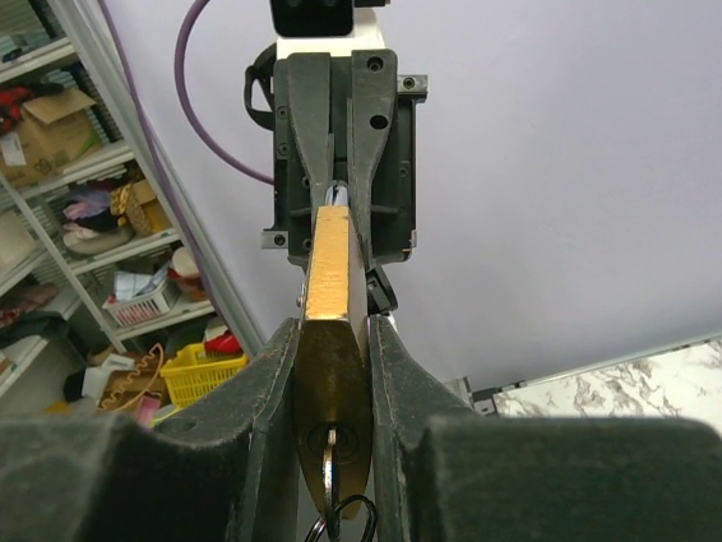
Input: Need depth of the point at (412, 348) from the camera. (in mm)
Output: Around 832 mm.
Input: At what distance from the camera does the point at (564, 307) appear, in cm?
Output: 78.9 cm, roughly.
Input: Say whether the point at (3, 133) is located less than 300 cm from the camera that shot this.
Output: Yes
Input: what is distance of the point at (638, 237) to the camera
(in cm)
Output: About 73.1 cm.
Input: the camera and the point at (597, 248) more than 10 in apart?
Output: Yes
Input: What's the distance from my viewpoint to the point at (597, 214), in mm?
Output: About 713 mm.
